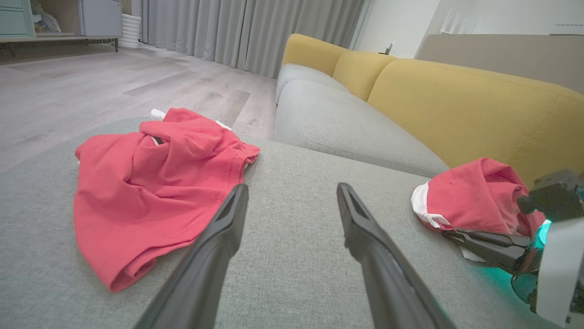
Can you measure the grey seat at pixel [346, 132] to point [472, 267]? Somewhere around 49.2 cm.
which one is more distant the grey seat at pixel [346, 132] or point [275, 81] I think point [275, 81].
Can you tell how far point [472, 267] is from the camera? About 24.8 cm from the camera.
Range to point [48, 236]? Roughly 16.3 cm.
Depth to point [428, 235], please. About 27.8 cm from the camera.
So how far is point [275, 81] from point [119, 42]? It's about 190.3 cm.
How far is point [119, 42] from me, looking through this camera? Looks like 238.8 cm.
